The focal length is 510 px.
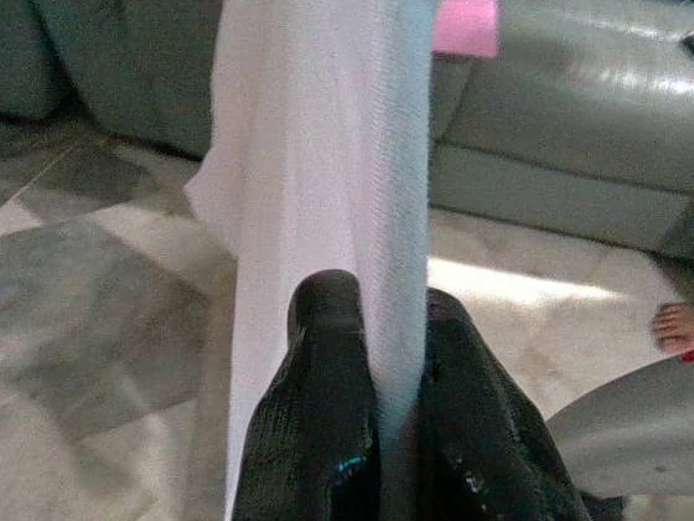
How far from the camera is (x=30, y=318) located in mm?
817

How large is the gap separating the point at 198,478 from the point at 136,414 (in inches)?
5.52

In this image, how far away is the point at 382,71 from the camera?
0.061 metres

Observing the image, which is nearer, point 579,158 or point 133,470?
point 133,470

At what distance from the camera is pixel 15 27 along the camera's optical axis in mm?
882

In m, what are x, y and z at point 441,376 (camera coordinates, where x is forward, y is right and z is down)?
(0.063, 0.012, 0.015)

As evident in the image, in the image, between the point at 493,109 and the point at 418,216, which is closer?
the point at 418,216

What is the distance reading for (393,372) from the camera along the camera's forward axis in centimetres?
6.2

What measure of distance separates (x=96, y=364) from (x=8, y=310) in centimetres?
18.5

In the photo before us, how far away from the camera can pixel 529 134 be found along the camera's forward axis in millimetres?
875

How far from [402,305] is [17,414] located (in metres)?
0.850

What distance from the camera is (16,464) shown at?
672 millimetres

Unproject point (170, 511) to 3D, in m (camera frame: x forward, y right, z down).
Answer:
(0.668, -0.242, 0.344)

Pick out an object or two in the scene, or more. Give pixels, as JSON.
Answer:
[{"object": "white cloth", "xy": [326, 159]}]

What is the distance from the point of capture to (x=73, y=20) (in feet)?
2.795

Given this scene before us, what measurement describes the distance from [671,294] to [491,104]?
0.609 metres

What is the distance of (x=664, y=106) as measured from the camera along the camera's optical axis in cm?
82.6

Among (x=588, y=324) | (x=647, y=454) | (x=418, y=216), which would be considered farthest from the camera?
(x=588, y=324)
